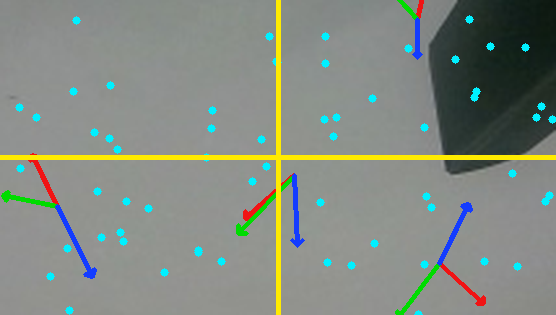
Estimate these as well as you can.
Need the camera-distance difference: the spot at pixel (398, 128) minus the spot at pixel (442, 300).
roughly -4.6 in
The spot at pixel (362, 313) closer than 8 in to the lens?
nope
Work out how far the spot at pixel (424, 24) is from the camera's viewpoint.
roughly 6.8 in
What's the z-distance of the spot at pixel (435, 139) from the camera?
roughly 8.6 in
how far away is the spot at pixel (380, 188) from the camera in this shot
roughly 9.5 in
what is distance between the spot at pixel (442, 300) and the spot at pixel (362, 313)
roughly 1.8 in
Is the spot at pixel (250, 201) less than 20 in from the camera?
yep
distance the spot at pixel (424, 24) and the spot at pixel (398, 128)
roughly 1.9 in
